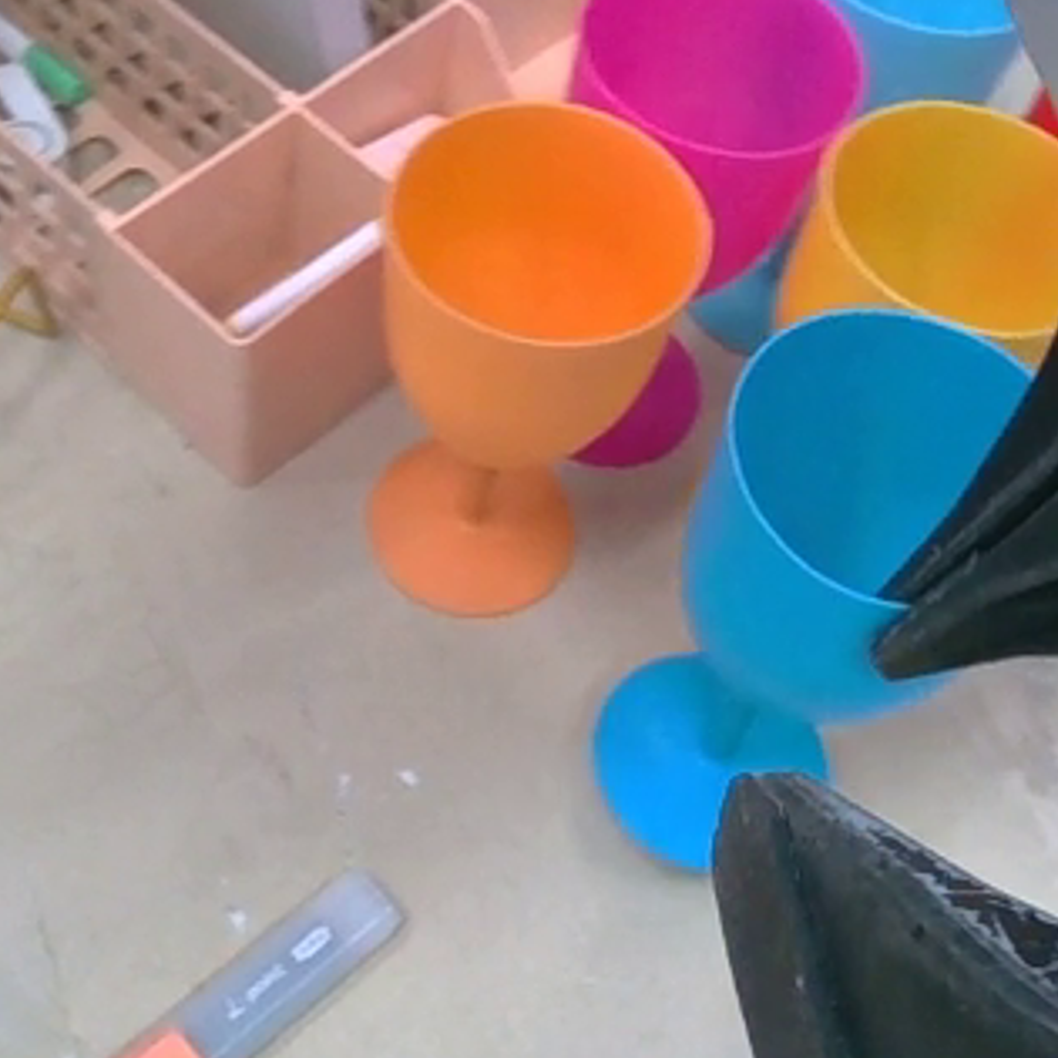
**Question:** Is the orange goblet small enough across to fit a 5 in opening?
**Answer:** Yes

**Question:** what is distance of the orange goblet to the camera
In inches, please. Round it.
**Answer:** About 17 in from the camera.

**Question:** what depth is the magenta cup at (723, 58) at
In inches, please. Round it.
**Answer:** Around 18 in.

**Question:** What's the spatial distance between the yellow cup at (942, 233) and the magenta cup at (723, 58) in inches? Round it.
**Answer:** 3 in

